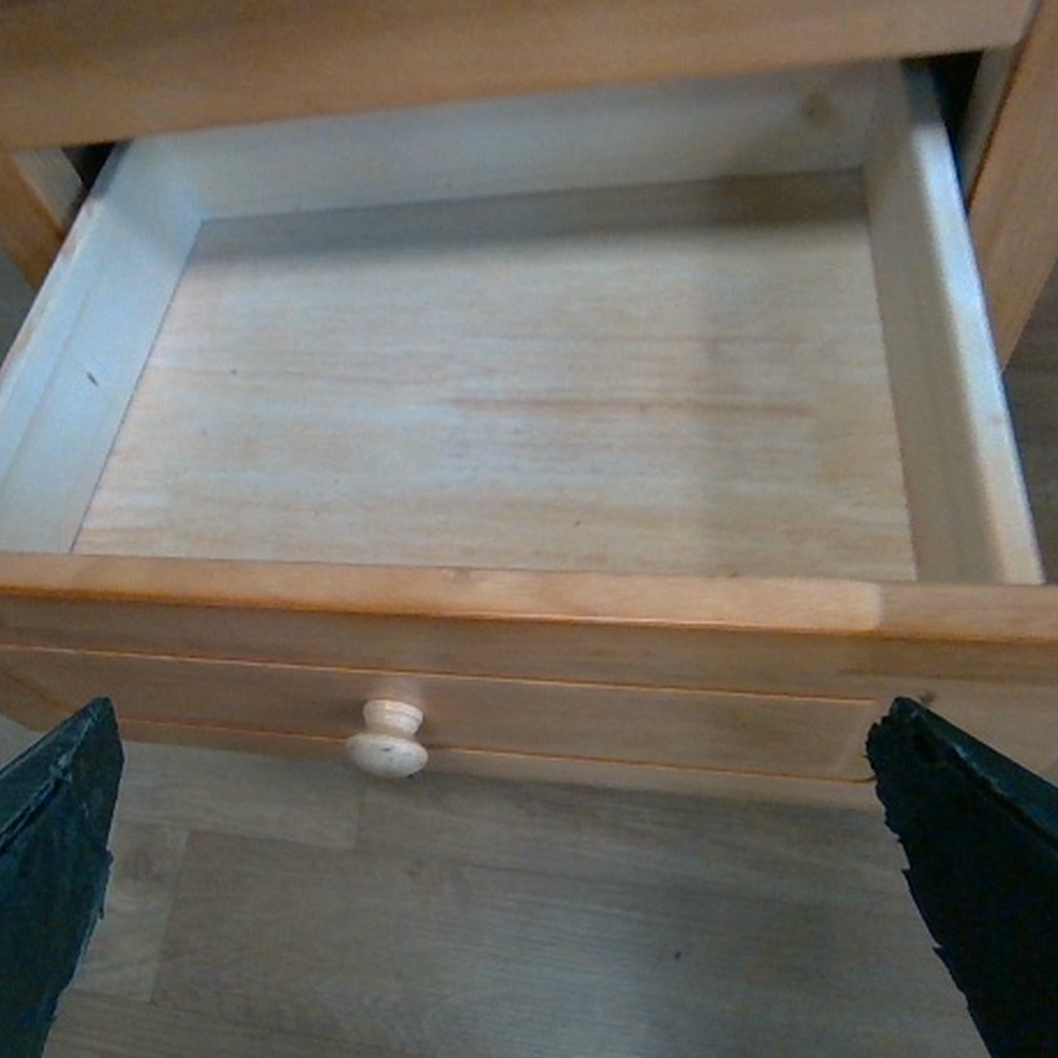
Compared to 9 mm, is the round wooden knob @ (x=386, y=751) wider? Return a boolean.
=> true
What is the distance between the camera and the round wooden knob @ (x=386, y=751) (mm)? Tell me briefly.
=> That's 274 mm.
